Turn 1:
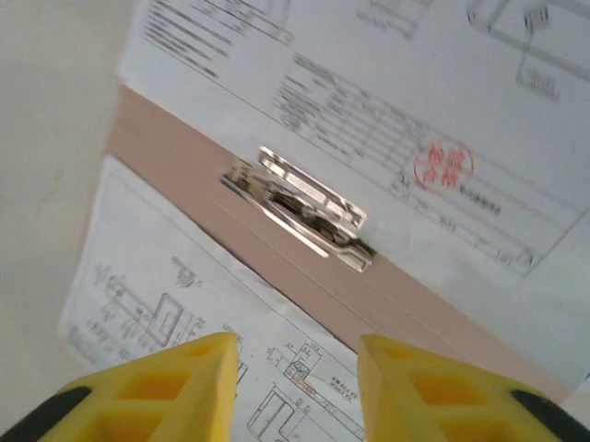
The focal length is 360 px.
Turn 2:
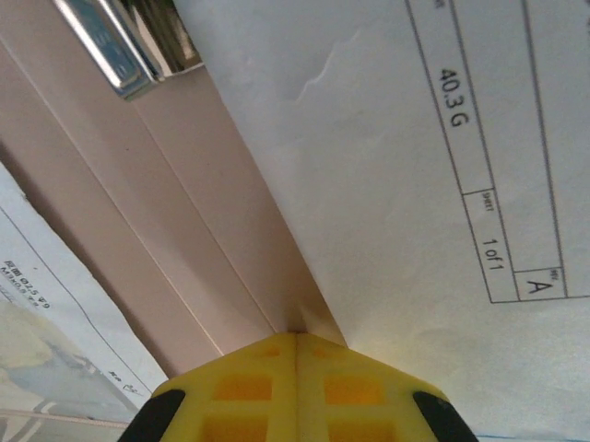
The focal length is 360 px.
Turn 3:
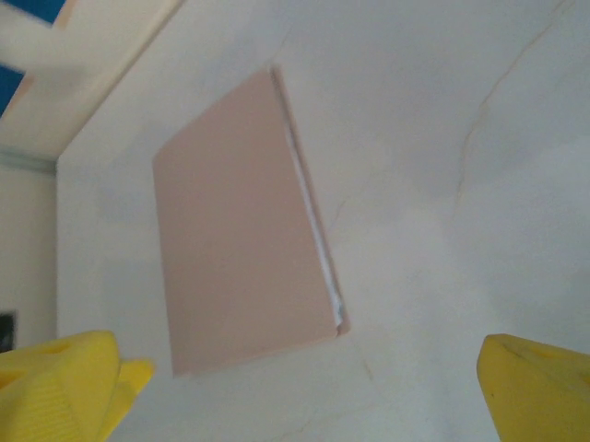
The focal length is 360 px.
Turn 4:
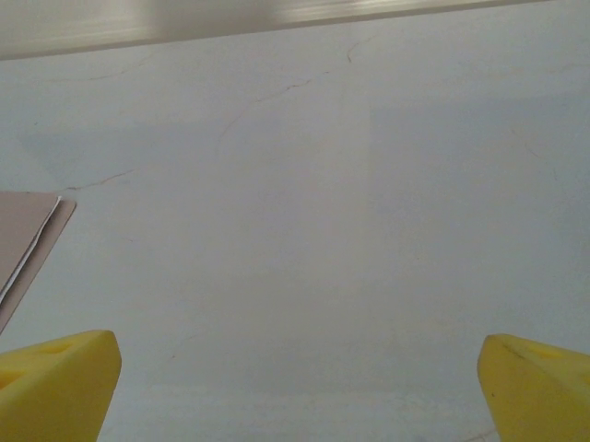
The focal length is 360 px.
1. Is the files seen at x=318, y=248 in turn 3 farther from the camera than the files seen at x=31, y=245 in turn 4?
yes
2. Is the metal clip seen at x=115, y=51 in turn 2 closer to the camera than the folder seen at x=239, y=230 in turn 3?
yes
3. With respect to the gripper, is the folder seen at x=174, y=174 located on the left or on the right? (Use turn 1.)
left
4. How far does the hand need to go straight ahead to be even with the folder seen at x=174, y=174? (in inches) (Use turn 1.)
6.2
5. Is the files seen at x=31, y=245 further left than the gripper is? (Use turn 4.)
yes
